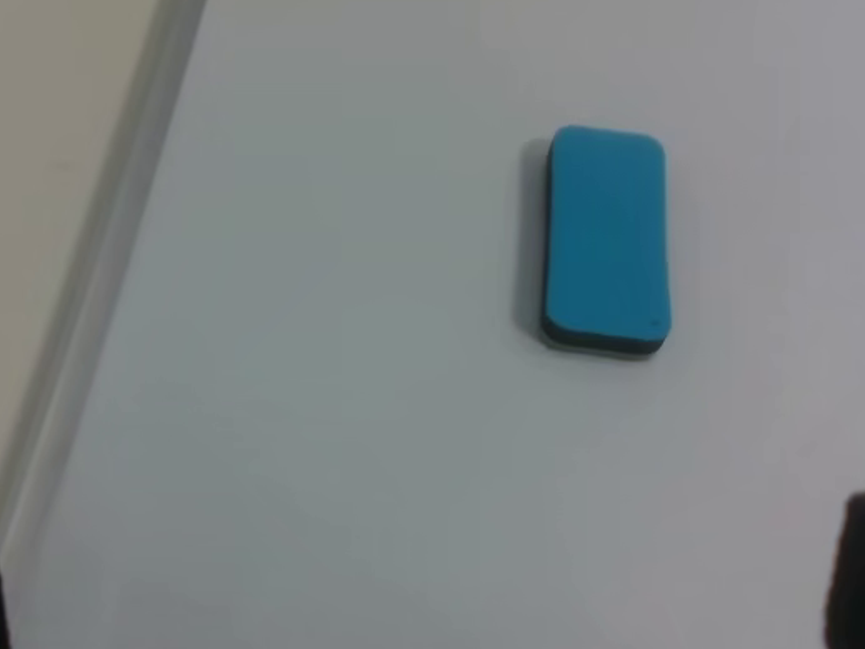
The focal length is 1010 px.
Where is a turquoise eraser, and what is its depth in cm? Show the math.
Position in the image: (605, 301)
Edge pixels: (547, 238), (665, 243)
Size in pixels = √((665 - 547)² + (243 - 238)²) = 118 px
Real size ≈ 4.9 cm
Depth = focal length × real size / size in pixels = 1010 × 4.9 / 118 = 41.9 cm
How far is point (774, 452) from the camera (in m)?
0.389
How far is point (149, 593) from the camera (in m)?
0.332
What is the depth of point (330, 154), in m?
0.455
